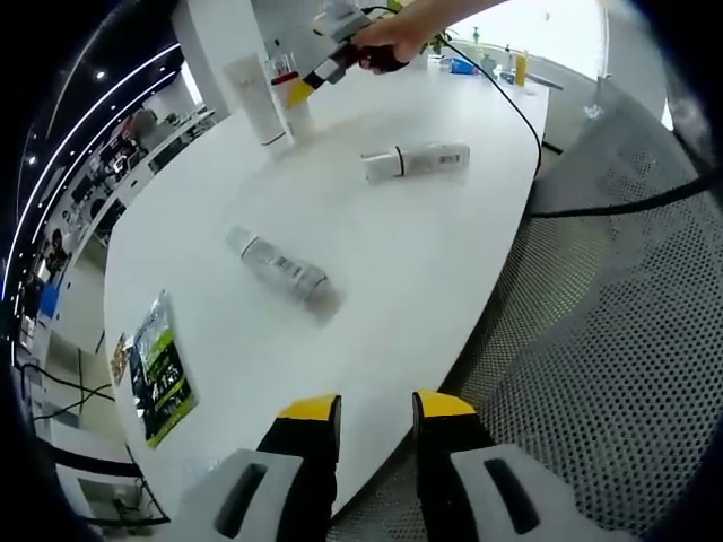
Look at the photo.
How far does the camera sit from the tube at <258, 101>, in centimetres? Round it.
23
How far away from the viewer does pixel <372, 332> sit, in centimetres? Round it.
16
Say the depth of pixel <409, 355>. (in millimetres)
148
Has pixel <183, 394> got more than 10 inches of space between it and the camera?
no
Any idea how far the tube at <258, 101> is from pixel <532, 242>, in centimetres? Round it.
38
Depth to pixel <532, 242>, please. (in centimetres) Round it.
18
